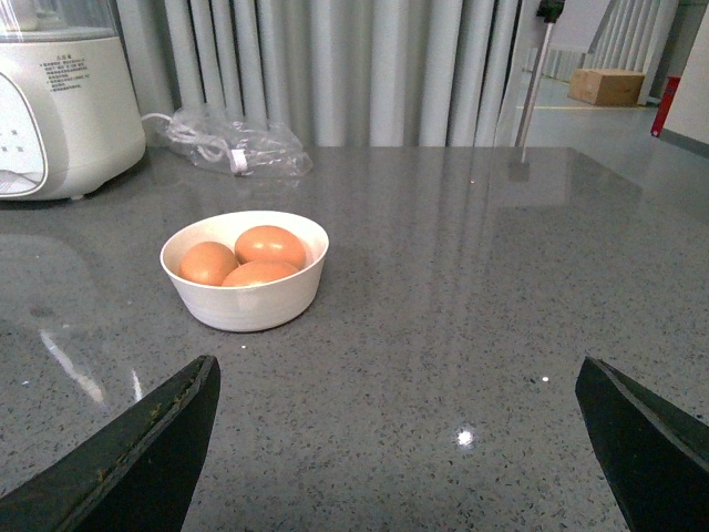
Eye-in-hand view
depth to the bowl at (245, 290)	27.7 cm.
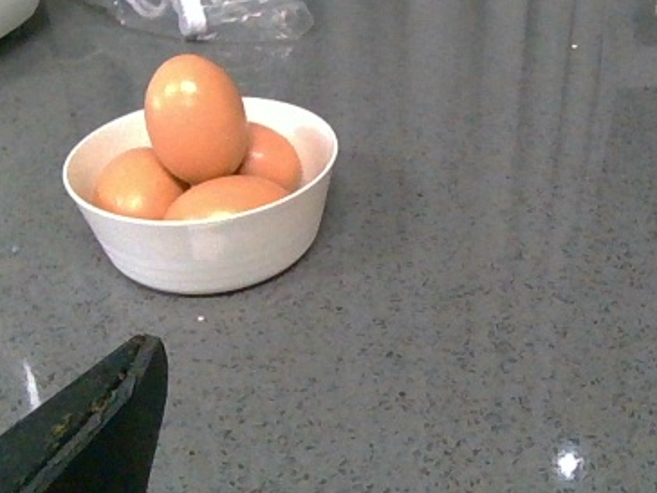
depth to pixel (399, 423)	25.5 cm.
